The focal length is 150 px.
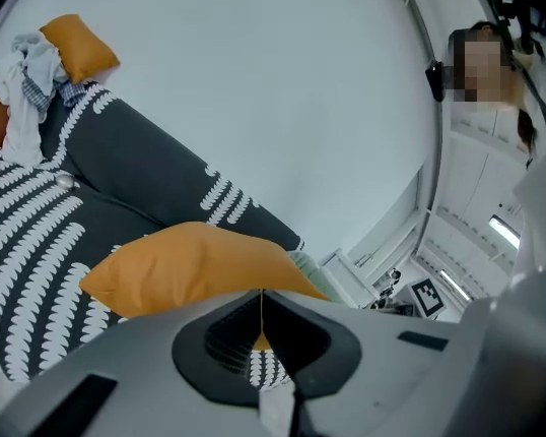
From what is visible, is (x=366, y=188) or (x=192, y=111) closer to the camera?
(x=192, y=111)

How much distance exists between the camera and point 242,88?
0.479m

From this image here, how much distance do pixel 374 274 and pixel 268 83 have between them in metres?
3.966

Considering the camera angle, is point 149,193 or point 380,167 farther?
point 380,167

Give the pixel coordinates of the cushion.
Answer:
(192, 262)

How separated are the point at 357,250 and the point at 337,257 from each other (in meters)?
0.956

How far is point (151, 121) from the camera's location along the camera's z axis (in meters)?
0.399

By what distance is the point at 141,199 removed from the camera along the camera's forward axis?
428mm

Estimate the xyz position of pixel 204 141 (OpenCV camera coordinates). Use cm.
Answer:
(-26.6, -30.3, 52.8)

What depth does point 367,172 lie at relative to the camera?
1019 millimetres

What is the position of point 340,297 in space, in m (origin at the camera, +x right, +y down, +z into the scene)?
(0.326, 0.375, 0.664)

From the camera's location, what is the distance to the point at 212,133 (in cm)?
52.6

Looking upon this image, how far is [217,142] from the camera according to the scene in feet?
1.811

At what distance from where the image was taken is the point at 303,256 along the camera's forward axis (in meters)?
0.912

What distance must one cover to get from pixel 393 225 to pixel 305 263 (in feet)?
7.823

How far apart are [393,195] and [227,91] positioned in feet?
5.509

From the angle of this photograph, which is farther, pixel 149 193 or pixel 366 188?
pixel 366 188

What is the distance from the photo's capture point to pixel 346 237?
135.3cm
